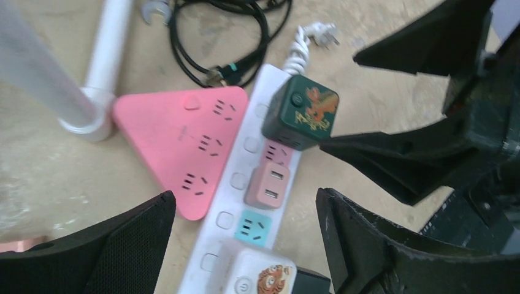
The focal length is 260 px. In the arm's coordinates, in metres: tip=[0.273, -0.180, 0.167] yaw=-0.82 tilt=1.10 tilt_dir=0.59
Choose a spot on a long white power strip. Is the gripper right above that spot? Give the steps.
Long white power strip: at (221, 226)
Going straight down, the gripper lands at: (217, 200)
Offset right in the image ≈ 0.004 m
Offset up in the image ≈ -0.025 m
Image right, in the arm's axes = (cos(yaw), sin(yaw)) = (cos(-0.82), sin(-0.82)) = (0.682, -0.731)
Image up, in the arm's axes = (-sin(yaw), cos(yaw)) = (0.731, 0.682)
Move = offset right × image right + offset up × image up = 0.004 × (0.682, -0.731) + (-0.025) × (0.731, 0.682) = (-0.016, -0.020) m
Goal = tip + move = (0.273, -0.180) + (-0.016, -0.020) = (0.257, -0.200) m
Length of the move = √((-0.016)² + (-0.020)²) = 0.026 m
Lined up (within 0.02 m)? 0.026 ≥ 0.02, so no
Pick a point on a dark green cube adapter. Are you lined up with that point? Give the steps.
Dark green cube adapter: at (300, 116)
Going straight down, the gripper lands at: (217, 200)
Offset right in the image ≈ 0.065 m
Offset up in the image ≈ 0.076 m
Image right, in the arm's axes = (cos(yaw), sin(yaw)) = (cos(-0.82), sin(-0.82)) = (0.682, -0.731)
Image up, in the arm's axes = (-sin(yaw), cos(yaw)) = (0.731, 0.682)
Move = offset right × image right + offset up × image up = 0.065 × (0.682, -0.731) + 0.076 × (0.731, 0.682) = (0.100, 0.004) m
Goal = tip + move = (0.273, -0.180) + (0.100, 0.004) = (0.373, -0.176) m
Length of the move = √(0.100² + 0.004²) = 0.100 m
Lined up (within 0.02 m)? 0.100 ≥ 0.02, so no
